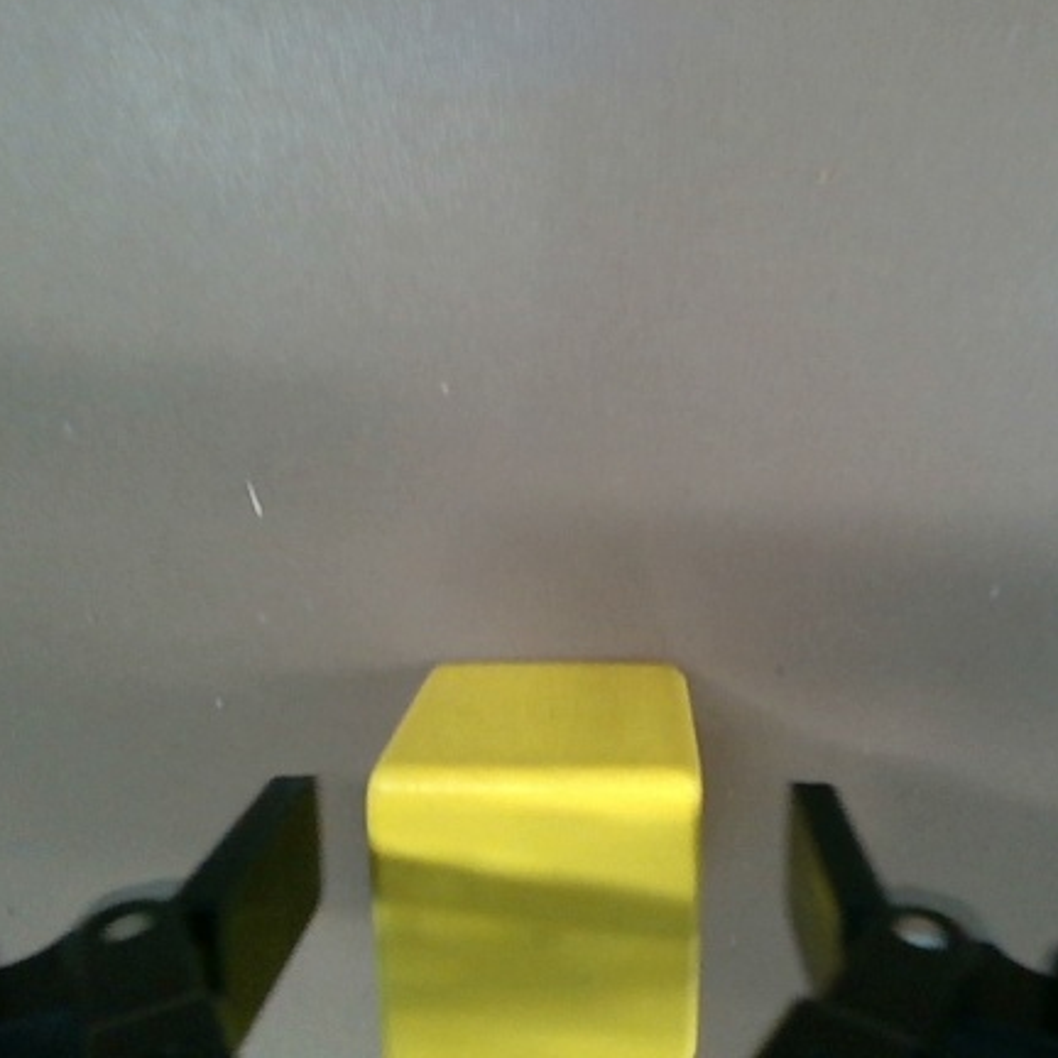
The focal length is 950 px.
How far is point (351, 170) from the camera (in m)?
0.177
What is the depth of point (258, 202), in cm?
17.8
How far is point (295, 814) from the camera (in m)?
0.144
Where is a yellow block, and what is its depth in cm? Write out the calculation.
Pixel: (540, 865)
Edge pixels: (371, 859), (701, 859)
Apparent size = 701 − 371 = 330 px
Actual size ≈ 4.8 cm
Distance from the camera = focal length × actual size / apparent size = 950 × 4.8 / 330 = 13.8 cm
